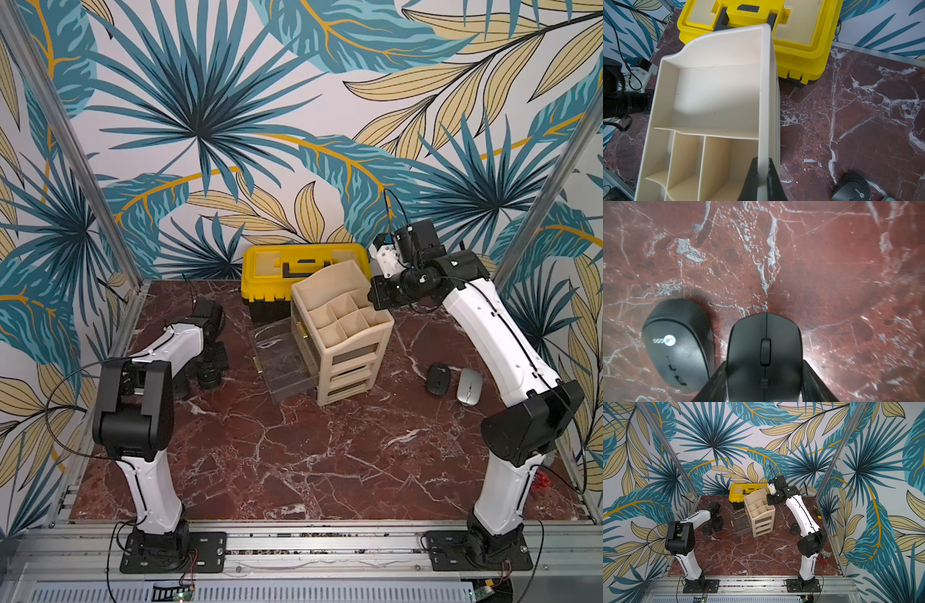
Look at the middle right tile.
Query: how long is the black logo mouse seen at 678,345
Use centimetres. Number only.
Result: 9.6
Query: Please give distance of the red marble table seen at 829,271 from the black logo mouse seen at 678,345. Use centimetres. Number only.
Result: 15.6
